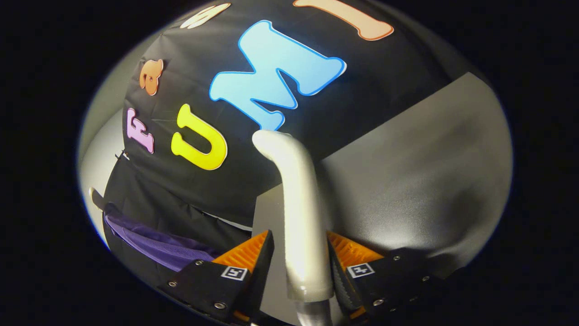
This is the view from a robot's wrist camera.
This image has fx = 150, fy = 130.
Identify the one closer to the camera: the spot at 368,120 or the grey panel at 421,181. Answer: the grey panel at 421,181
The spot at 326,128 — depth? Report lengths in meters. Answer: 0.43 m
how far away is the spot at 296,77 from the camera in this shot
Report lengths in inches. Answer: 13 in
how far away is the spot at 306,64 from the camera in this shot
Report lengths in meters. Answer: 0.30 m
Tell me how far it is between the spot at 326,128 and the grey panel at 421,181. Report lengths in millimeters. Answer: 358 mm
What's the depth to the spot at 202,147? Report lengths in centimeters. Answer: 56 cm
